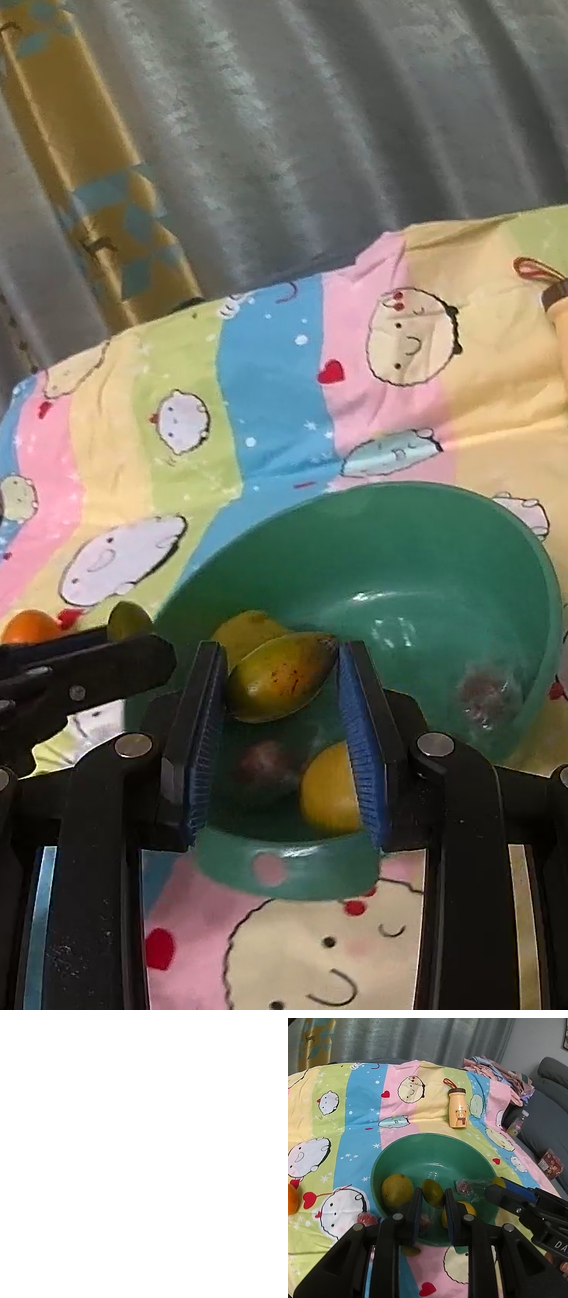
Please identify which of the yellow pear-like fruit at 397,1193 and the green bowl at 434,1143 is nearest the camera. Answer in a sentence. Weighing the yellow pear-like fruit at 397,1193 against the green bowl at 434,1143 for camera distance, the nearer is the yellow pear-like fruit.
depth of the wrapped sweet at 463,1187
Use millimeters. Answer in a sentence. The camera depth at the wrapped sweet at 463,1187 is 251 mm.
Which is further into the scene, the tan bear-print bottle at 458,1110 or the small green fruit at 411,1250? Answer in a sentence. Looking at the tan bear-print bottle at 458,1110 and the small green fruit at 411,1250, the one further back is the tan bear-print bottle.
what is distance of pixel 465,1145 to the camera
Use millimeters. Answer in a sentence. The distance from the camera to pixel 465,1145 is 260 mm.
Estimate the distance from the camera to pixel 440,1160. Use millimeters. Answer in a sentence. Pixel 440,1160 sits 294 mm from the camera.
